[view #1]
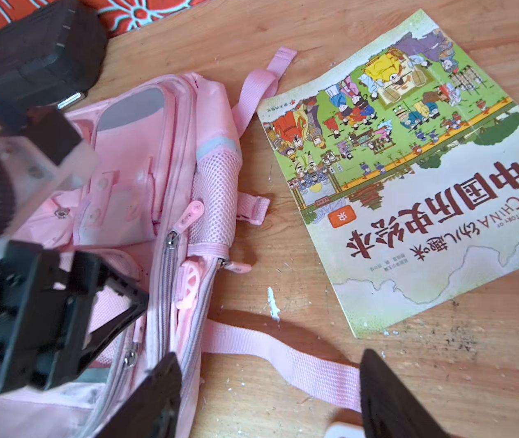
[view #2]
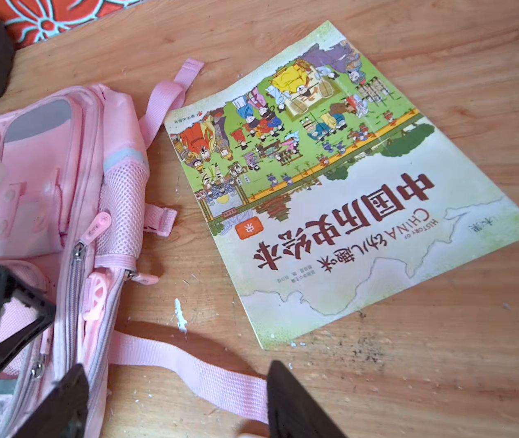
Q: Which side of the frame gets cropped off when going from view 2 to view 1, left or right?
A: right
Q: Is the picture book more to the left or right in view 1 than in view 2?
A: right
